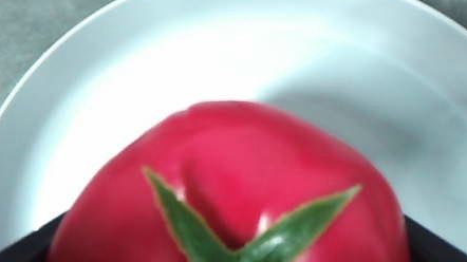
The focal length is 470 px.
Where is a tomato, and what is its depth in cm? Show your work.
Location: (238, 167)
Endpoints: (57, 232), (405, 232)
Size in the image = 405 - 57 = 348 px
Actual size: about 6.6 cm
Distance from the camera = focal length * actual size / size in the image = 470 * 6.6 / 348 = 8.9 cm
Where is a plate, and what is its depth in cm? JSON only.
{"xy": [330, 47], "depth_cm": 14.4}
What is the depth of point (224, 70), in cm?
15.3
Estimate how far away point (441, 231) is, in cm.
13.6
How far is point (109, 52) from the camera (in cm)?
15.5
